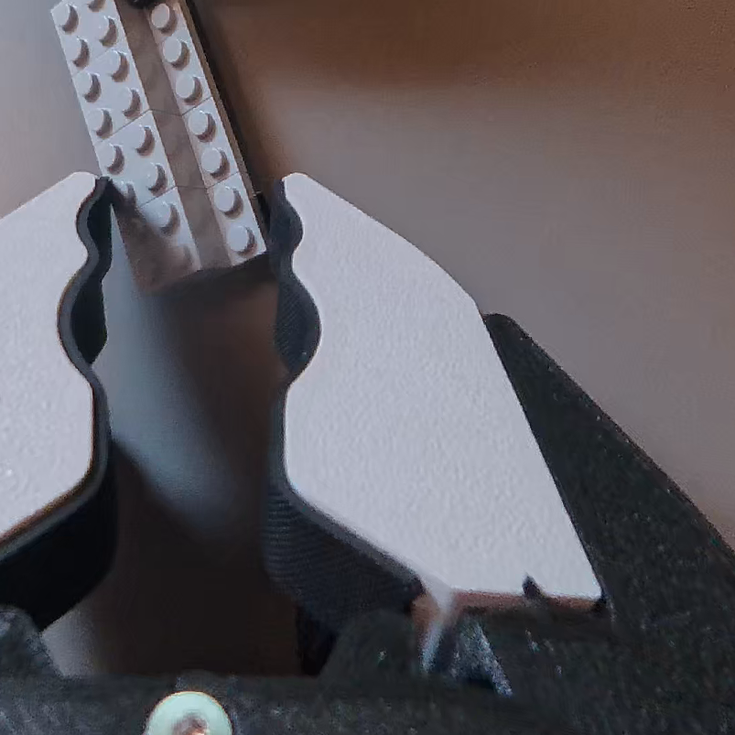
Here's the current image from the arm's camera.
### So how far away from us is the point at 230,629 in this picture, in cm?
around 14 centimeters

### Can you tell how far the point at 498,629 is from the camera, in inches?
around 3 inches

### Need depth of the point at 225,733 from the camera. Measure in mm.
around 55 millimeters

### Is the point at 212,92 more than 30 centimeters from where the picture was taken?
no

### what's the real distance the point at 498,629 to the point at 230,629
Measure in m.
around 0.08 meters

